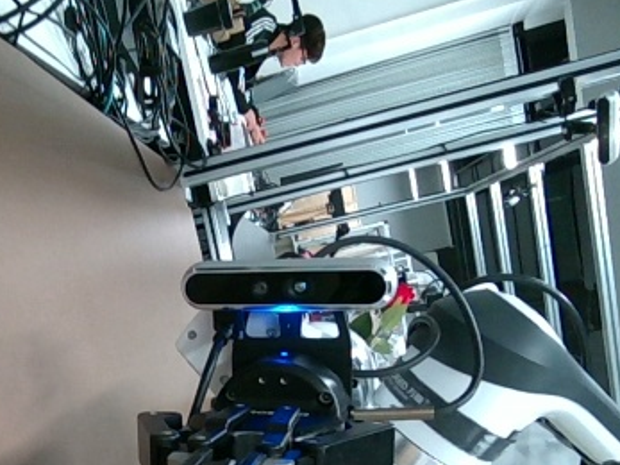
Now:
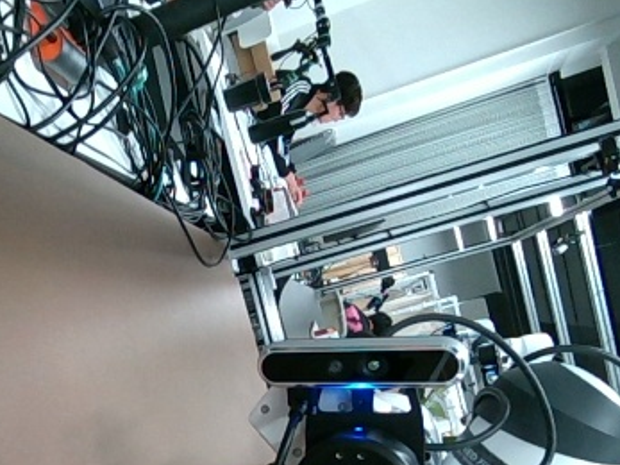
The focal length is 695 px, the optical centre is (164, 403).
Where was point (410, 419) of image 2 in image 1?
moved
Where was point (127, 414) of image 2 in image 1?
[66, 326]
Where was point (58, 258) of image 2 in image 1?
out of view
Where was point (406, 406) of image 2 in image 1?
moved
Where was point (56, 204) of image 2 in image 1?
out of view
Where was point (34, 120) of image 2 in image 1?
out of view
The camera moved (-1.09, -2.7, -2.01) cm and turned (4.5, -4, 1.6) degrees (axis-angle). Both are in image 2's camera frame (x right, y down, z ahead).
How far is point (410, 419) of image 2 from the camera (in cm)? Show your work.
Match in image 1: it moved, so can't triangulate
Estimated depth ≈ 35.4 cm
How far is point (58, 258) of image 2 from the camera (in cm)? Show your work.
Match in image 1: out of view, so can't triangulate
Estimated depth ≈ 56.3 cm
